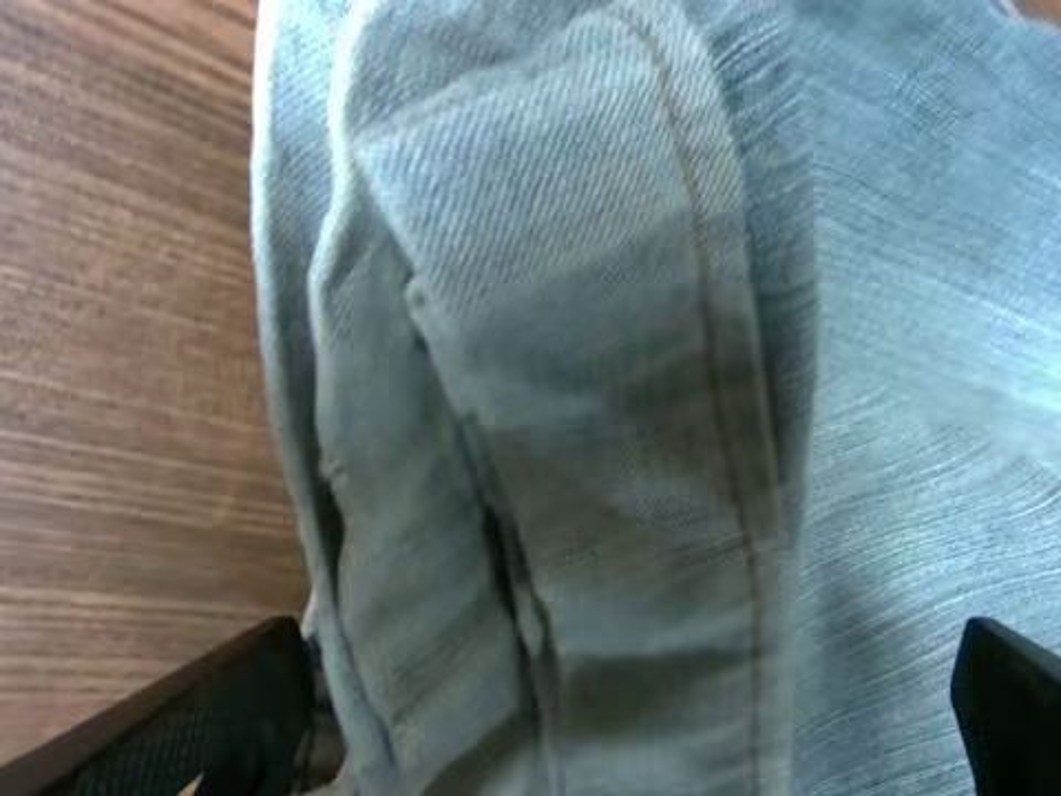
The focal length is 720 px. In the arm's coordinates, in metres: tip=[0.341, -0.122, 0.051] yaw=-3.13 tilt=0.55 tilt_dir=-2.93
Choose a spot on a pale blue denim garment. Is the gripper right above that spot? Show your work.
Pale blue denim garment: at (496, 500)
Where the gripper would land: (517, 523)
Error right in the image ≈ -0.003 m
Error up in the image ≈ 0.005 m
Image right, in the arm's axes = (cos(yaw), sin(yaw)) = (cos(-3.13), sin(-3.13)) = (-1.000, -0.012)
Image up, in the arm's axes = (-sin(yaw), cos(yaw)) = (0.012, -1.000)
Move = error right · image right + error up · image up = -0.003 · (-1.000, -0.012) + 0.005 · (0.012, -1.000) = (0.003, -0.005) m
Target = tip + move = (0.341, -0.122) + (0.003, -0.005) = (0.344, -0.127) m
Length of the move = √(0.003² + (-0.005)²) = 0.006 m
Lined up (within 0.02 m)? 0.006 < 0.02, so yes
